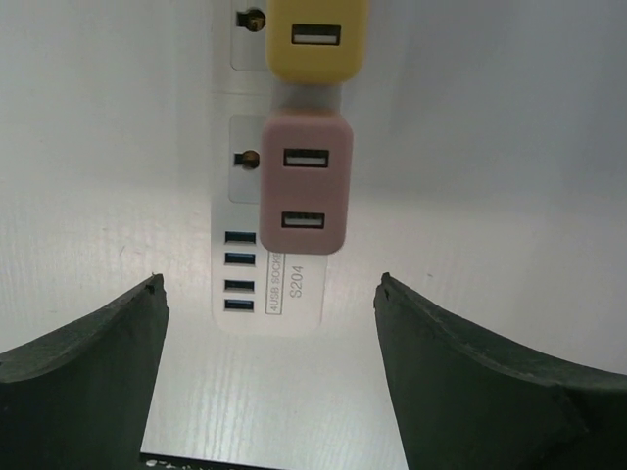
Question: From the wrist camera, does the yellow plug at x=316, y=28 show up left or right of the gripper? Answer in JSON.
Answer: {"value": "right"}

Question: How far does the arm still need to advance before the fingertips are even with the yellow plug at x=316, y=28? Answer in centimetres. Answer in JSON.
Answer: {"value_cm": 2.7}

